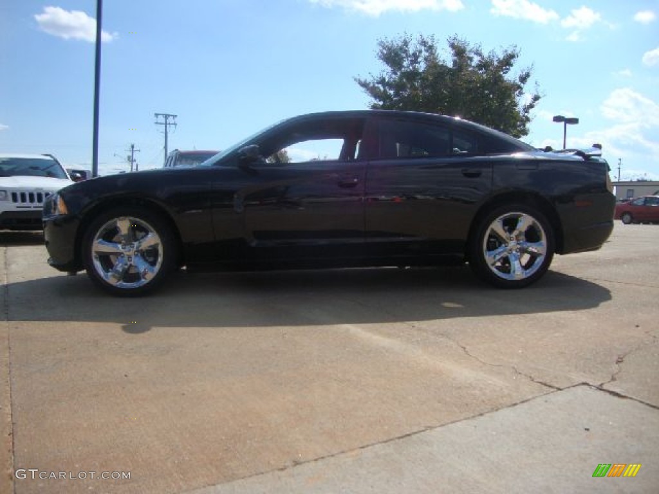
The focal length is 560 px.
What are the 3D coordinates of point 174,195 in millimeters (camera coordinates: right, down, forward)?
(-1319, -434, 4715)

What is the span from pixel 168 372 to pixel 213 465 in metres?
1.03

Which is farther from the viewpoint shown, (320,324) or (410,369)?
(320,324)

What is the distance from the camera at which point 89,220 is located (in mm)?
4781

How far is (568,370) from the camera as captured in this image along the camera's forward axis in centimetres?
312

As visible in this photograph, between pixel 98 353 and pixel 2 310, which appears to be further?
pixel 2 310

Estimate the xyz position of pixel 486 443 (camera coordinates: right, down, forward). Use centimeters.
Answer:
(68, 85, 239)

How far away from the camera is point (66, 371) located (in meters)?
3.13

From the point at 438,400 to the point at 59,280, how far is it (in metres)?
4.30

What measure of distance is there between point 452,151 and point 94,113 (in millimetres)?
14334

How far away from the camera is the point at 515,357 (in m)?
3.34

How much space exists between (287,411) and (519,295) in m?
2.89

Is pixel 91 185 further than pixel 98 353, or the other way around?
pixel 91 185

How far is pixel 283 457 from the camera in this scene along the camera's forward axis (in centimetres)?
230

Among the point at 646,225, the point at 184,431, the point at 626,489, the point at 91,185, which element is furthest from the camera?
the point at 646,225

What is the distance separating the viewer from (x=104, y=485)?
2117 mm

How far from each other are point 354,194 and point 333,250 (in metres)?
0.52

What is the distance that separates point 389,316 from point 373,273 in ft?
5.61

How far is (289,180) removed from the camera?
478 cm

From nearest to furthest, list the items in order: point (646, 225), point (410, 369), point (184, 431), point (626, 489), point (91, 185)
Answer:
point (626, 489) < point (184, 431) < point (410, 369) < point (91, 185) < point (646, 225)

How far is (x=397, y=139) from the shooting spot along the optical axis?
507 centimetres

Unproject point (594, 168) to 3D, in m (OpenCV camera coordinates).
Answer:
(2.49, -0.74, 5.20)

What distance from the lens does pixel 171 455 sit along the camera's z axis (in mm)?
2309
